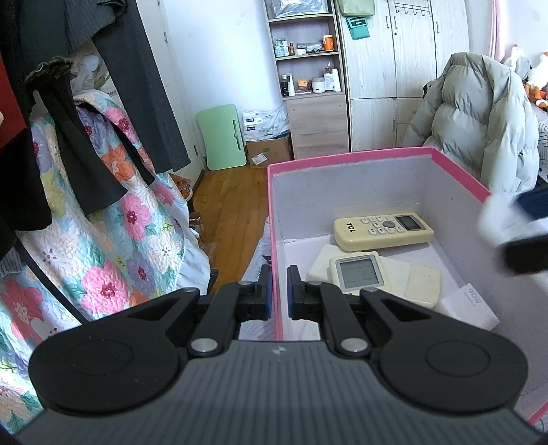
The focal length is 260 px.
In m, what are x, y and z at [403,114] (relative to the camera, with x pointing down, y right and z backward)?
(-0.736, 0.964, -1.685)

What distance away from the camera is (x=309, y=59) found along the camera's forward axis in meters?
1.697

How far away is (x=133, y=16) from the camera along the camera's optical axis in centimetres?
49.8

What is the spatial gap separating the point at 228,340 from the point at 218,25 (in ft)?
7.319

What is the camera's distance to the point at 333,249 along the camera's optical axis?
0.915 ft

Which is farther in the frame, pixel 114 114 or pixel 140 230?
pixel 140 230

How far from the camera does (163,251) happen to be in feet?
2.913

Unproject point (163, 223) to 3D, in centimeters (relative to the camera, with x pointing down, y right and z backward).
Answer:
(4.5, -43.0, -89.9)

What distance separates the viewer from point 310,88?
1.780m

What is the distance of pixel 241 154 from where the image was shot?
225.7 centimetres

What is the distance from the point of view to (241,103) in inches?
79.23

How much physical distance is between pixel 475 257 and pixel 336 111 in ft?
5.712

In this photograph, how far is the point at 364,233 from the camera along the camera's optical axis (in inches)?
10.86

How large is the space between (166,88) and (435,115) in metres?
1.778

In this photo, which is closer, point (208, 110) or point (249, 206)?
point (249, 206)

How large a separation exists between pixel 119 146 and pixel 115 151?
24mm

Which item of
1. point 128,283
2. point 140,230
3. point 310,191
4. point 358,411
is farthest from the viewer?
point 140,230
